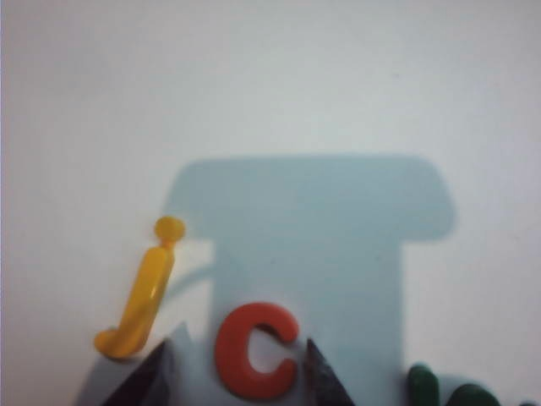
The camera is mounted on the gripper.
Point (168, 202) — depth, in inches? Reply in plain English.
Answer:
From the lens, point (168, 202) is about 4.1 inches away.
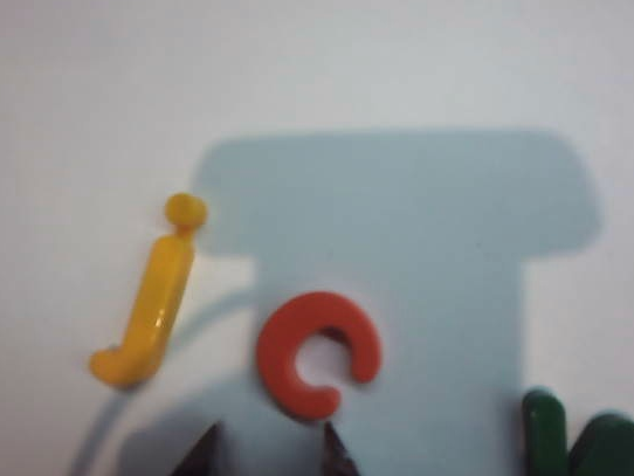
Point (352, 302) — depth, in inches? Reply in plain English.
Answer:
From the lens, point (352, 302) is about 3.7 inches away.
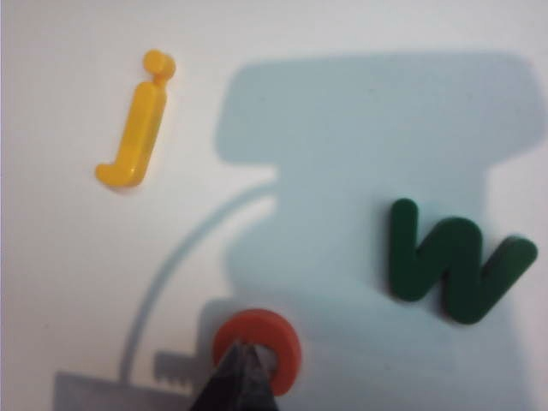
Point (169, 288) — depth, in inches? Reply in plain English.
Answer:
From the lens, point (169, 288) is about 4.4 inches away.
